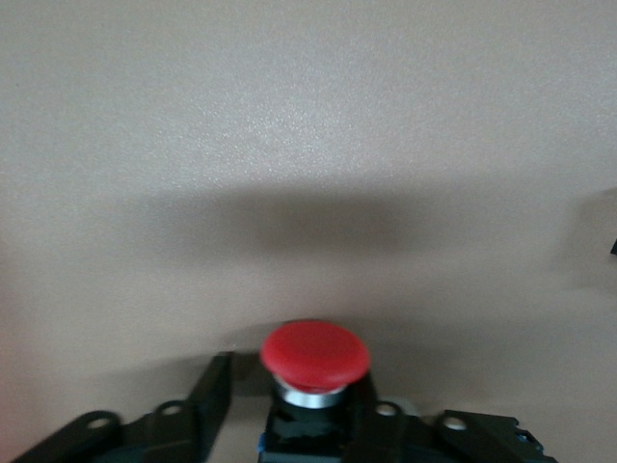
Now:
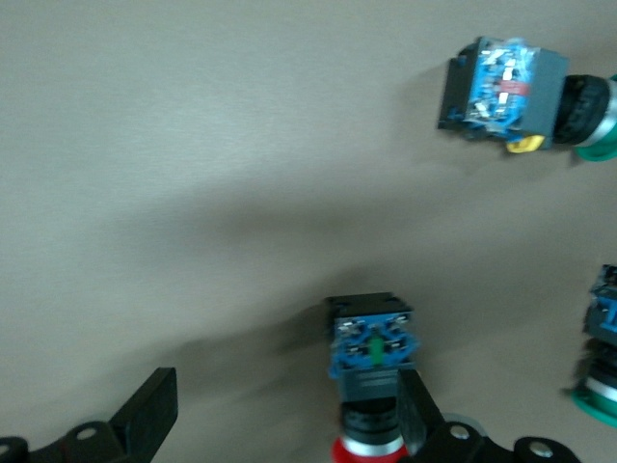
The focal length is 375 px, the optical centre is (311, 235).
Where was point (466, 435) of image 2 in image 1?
on the gripper
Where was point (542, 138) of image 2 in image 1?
out of view
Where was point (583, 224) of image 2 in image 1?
out of view
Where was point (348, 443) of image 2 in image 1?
out of view
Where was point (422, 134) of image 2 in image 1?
[592, 257]
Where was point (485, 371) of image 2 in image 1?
out of view
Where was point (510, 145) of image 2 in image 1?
out of view
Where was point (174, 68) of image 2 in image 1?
[336, 141]
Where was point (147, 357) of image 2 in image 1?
[236, 435]
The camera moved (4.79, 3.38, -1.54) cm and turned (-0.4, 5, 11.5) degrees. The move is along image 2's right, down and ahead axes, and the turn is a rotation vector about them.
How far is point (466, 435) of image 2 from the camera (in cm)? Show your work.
In image 1: it moves with the camera, so can't triangulate
Estimated depth ≈ 10.2 cm
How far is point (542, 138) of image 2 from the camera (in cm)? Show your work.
In image 1: out of view, so can't triangulate
Estimated depth ≈ 15.8 cm
